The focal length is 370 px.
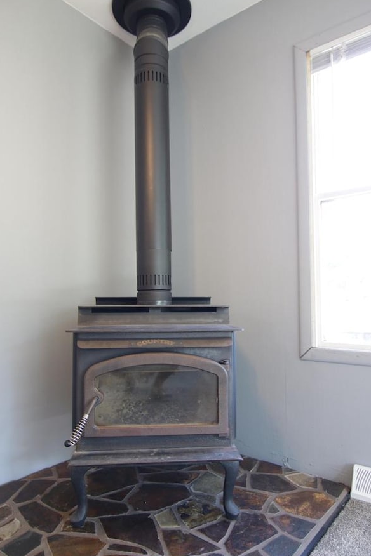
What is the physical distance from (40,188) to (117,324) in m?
0.91

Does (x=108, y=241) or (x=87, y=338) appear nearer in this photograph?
(x=87, y=338)

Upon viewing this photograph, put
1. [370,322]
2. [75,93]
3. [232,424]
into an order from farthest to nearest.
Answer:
[75,93] > [370,322] > [232,424]

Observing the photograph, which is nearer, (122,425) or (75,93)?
(122,425)

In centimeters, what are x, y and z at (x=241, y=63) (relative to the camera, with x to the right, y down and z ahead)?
(31, -118, 206)

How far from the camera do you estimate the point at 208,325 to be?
1.39 meters

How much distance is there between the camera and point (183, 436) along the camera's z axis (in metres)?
1.35

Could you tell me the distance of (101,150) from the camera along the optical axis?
7.10ft

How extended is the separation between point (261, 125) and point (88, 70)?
3.38ft

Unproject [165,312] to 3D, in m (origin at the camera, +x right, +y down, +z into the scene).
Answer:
(-0.08, 0.14, 1.47)

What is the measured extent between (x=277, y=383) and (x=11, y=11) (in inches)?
87.0

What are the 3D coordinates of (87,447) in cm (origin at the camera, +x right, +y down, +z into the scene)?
(-35, 61, 132)

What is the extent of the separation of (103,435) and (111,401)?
0.12 meters

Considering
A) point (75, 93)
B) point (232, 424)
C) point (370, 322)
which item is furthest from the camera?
point (75, 93)

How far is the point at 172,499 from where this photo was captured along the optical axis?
4.96 feet

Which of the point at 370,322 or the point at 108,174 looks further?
the point at 108,174

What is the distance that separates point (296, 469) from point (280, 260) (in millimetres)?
1020

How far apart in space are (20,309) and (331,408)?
5.00ft

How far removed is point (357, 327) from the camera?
169cm

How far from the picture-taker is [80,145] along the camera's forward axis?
2.06 metres

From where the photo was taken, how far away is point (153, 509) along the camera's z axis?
143 cm

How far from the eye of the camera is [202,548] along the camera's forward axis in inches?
47.3

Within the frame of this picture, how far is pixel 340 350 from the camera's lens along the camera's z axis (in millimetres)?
1667
